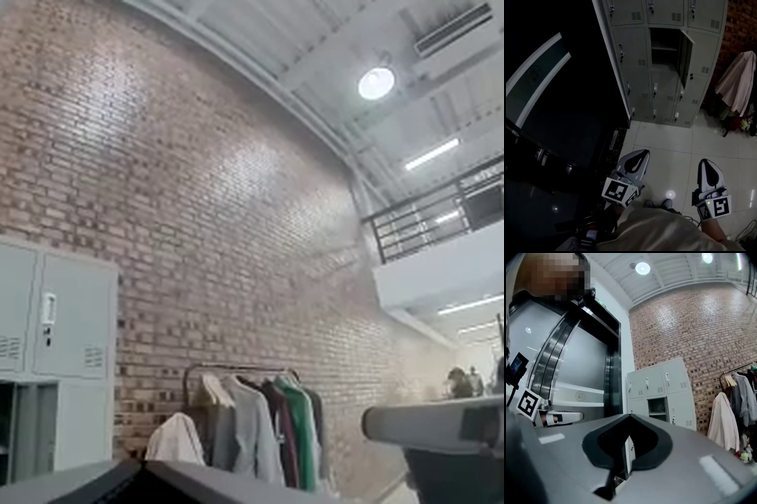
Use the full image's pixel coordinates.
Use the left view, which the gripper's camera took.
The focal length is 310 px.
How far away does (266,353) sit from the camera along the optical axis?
2.046m

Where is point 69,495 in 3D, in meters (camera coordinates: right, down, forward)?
(-0.044, 0.067, 0.059)

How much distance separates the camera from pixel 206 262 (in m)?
1.905

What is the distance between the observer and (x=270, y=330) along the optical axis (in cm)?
216.0

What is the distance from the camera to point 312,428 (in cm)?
147.4

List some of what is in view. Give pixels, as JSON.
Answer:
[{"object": "point", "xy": [146, 473]}]

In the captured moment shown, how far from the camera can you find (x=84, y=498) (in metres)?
0.060

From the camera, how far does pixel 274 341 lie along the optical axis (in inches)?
85.11

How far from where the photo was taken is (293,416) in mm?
1495

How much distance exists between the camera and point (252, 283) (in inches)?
85.43
